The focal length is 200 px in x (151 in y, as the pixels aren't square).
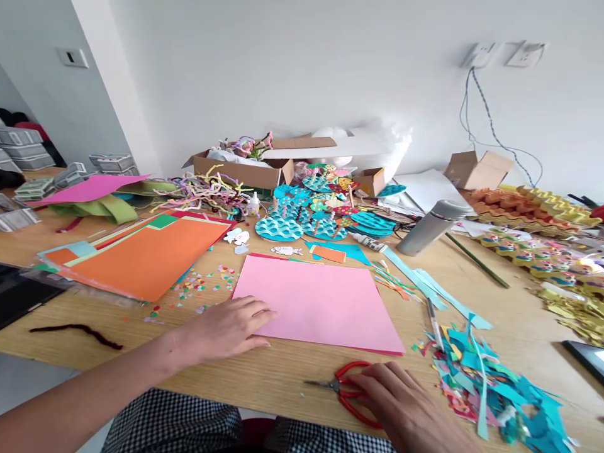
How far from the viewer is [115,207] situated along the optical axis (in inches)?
17.50

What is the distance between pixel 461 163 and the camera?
3.554 ft

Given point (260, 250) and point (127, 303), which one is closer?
point (127, 303)

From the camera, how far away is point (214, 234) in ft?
1.65

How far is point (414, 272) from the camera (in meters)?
0.54

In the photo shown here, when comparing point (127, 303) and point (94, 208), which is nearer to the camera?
point (127, 303)

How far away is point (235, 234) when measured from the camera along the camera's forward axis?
0.52 metres

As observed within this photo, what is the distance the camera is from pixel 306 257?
509mm

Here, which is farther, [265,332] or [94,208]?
[94,208]

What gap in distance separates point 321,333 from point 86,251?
1.773ft

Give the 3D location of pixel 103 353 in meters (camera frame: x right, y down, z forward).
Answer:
(-0.280, 0.240, 0.238)

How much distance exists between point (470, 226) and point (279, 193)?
2.469 feet

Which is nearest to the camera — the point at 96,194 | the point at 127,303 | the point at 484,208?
the point at 127,303

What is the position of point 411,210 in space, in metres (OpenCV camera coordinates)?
(0.431, -0.085, 0.880)

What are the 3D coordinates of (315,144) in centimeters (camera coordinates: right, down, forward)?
(5.4, -46.5, 86.4)

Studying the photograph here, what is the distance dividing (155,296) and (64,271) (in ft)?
0.58

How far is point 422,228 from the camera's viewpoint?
1.836 ft

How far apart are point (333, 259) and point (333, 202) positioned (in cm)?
26.0

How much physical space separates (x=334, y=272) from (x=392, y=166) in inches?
33.80

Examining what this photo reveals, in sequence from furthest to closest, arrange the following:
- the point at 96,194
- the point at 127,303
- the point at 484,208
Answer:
the point at 484,208
the point at 96,194
the point at 127,303

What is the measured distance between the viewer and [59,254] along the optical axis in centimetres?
34.8

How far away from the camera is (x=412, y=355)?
34.8 centimetres

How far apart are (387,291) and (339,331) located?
6.88 inches
